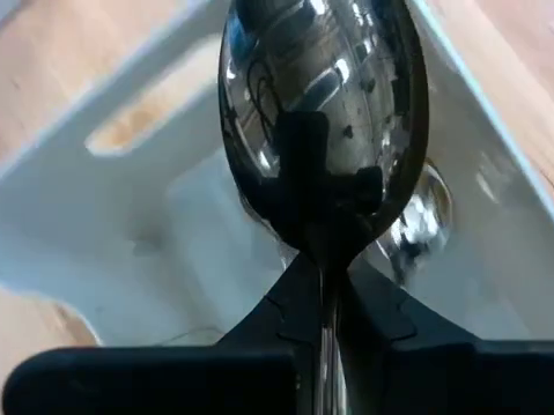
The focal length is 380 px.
Operator: Find the distance between the shiny spoon at pixel column 322, row 104 and the camera.
Robot: The camera depth at the shiny spoon at pixel column 322, row 104 is 79 mm.
Operator: Give me the depth of the spot at column 470, row 170.
Robot: The photo places the spot at column 470, row 170 at a depth of 150 mm.
Operator: Estimate how far from the lens the spot at column 426, row 202 is.
Robot: The spot at column 426, row 202 appears at a camera distance of 152 mm.
Operator: how much behind the spot at column 548, row 51 is the spot at column 176, row 147
Robot: With the spot at column 548, row 51 set to zero depth, the spot at column 176, row 147 sits at 40 mm.
Operator: What distance separates the spot at column 458, row 115 from the camera?
Robot: The spot at column 458, row 115 sits 150 mm from the camera.
Operator: Check: the spot at column 304, row 315 nearer than 100 mm to camera?
Robot: Yes.
Operator: Depth to the spot at column 12, row 17, please.
Robot: The distance between the lens and the spot at column 12, row 17 is 207 mm.
Operator: If you stretched a string from the spot at column 470, row 170 straight to the shiny spoon at pixel column 322, row 104, how long would it be?
Robot: As the crow flies, the spot at column 470, row 170 to the shiny spoon at pixel column 322, row 104 is 100 mm.
